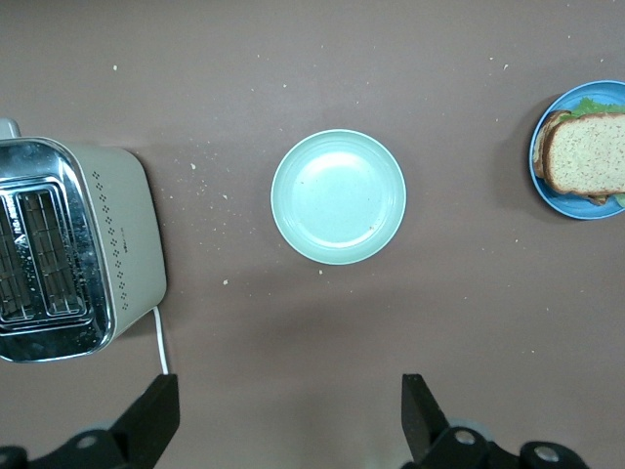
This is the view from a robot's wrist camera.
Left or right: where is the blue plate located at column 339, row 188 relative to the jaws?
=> Right, that's it.
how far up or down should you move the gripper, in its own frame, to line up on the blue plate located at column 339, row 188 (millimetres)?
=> Move the gripper 102 millimetres up.
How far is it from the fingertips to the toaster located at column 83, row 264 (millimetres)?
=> I estimate 344 millimetres.
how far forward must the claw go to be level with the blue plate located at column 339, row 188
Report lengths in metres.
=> 0.416 metres from the fingertips.
